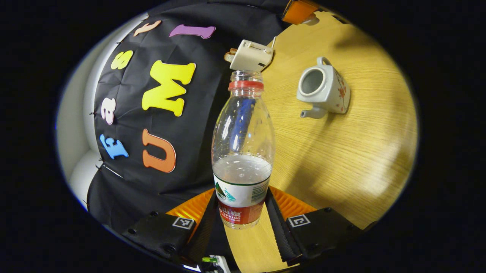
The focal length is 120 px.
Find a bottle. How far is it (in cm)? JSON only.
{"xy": [243, 134], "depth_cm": 9.2}
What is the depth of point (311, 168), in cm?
16.1
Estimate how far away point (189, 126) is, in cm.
63.6
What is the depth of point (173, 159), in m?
0.653
